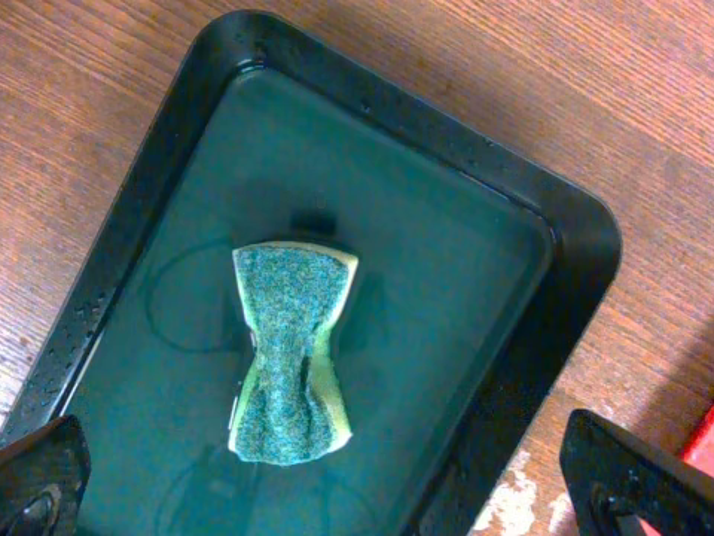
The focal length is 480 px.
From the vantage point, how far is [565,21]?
238 millimetres

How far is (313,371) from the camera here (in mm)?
209

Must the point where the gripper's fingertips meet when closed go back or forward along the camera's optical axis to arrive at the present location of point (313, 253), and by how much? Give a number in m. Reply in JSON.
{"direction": "forward", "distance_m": 0.105}

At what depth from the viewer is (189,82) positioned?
0.617 feet

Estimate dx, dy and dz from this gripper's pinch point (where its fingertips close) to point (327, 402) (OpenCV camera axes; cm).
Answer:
(-0.6, 2.5, 11.7)

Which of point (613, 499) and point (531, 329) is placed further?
point (531, 329)

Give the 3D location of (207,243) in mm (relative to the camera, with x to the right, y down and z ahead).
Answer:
(-70, -11, 222)

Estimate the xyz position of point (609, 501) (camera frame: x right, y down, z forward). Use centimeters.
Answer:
(4.3, 4.0, 8.4)

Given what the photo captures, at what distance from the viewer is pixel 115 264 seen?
0.20m

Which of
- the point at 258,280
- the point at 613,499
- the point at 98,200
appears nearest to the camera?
the point at 613,499

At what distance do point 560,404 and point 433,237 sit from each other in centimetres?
10.8

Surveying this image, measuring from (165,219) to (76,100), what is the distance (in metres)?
0.07

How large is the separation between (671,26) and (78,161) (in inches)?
11.54

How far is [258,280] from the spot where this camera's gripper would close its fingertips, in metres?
0.11

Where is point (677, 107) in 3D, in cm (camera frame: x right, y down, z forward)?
(15.8, -7.9, 24.7)

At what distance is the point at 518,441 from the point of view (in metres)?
0.20

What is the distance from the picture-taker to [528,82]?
23.8 cm

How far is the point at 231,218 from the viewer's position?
22.2 centimetres

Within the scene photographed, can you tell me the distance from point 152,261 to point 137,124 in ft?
0.21

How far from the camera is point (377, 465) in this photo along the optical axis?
0.782 feet

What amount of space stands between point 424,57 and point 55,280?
20.4cm

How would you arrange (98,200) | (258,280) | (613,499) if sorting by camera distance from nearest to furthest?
1. (613,499)
2. (258,280)
3. (98,200)

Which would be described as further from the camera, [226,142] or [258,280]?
[226,142]

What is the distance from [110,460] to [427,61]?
24.4 centimetres

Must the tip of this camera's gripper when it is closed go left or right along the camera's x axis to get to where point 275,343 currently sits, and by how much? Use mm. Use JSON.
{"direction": "left", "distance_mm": 28}

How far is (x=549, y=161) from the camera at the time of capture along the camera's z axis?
9.48 inches

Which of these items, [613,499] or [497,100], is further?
[497,100]
